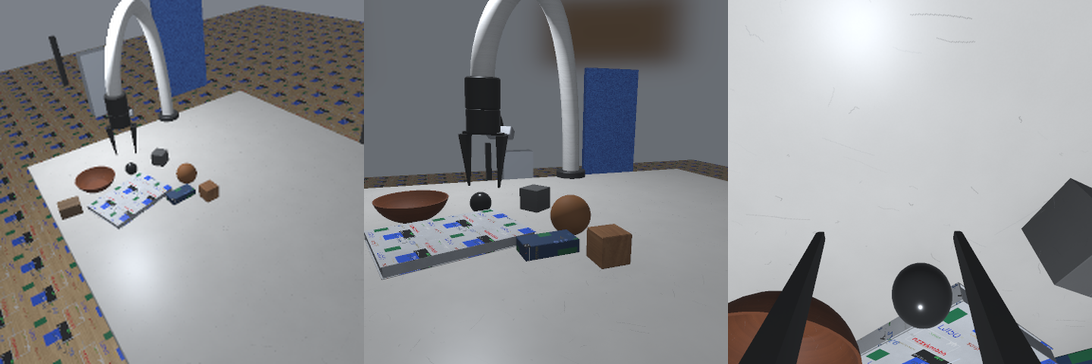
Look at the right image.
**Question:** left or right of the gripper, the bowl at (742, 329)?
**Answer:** Left

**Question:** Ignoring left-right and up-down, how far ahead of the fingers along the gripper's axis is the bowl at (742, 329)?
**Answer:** 2.8 centimeters

